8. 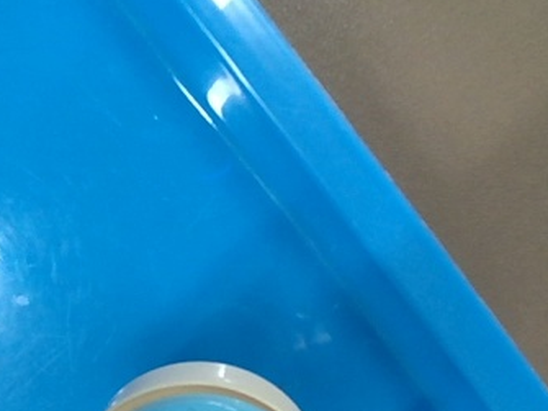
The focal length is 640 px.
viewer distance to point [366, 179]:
15.1 cm.
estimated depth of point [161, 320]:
18.0 cm.
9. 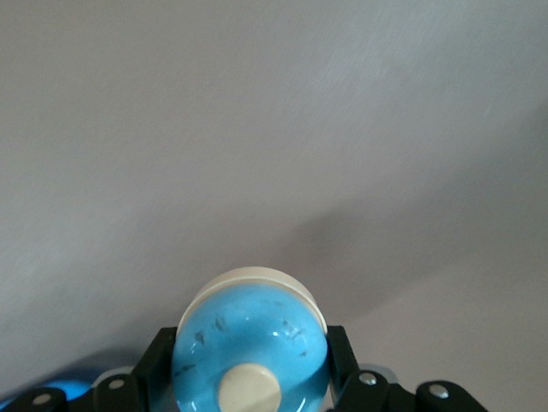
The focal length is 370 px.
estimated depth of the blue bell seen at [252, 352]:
11.9 cm.
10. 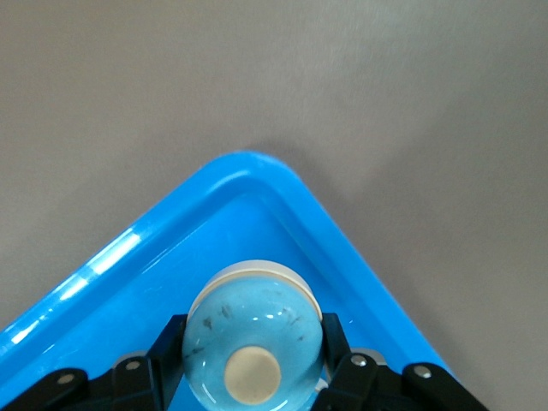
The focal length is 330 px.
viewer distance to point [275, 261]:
21.5 cm.
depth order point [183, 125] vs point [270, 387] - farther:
Point [183, 125].
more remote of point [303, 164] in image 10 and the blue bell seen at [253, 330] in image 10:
Point [303, 164] in image 10.
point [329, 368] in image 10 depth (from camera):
12.8 cm.
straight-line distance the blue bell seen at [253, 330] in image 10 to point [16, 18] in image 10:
23.5 cm.
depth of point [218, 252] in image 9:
22.4 cm.
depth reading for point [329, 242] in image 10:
18.6 cm.
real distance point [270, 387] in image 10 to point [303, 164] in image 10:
13.5 cm.
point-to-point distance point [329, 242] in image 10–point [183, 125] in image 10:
11.6 cm.
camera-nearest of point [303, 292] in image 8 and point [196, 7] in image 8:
Point [196, 7] in image 8.
